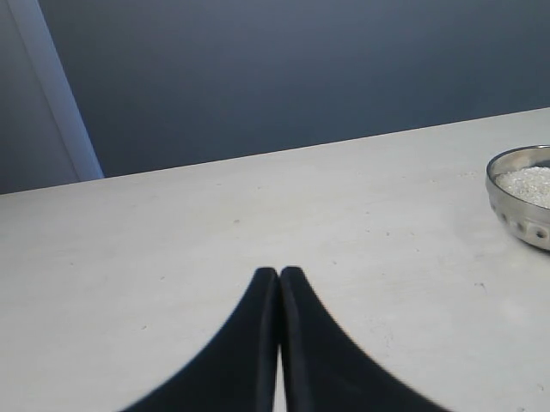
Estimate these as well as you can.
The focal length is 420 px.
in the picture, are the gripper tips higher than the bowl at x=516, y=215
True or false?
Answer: False.
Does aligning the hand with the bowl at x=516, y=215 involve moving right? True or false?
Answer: True.
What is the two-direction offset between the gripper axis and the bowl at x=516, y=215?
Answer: 0.226 m right; 0.094 m down.
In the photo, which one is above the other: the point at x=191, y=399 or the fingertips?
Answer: The fingertips.
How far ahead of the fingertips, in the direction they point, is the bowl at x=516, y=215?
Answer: 0.265 m.
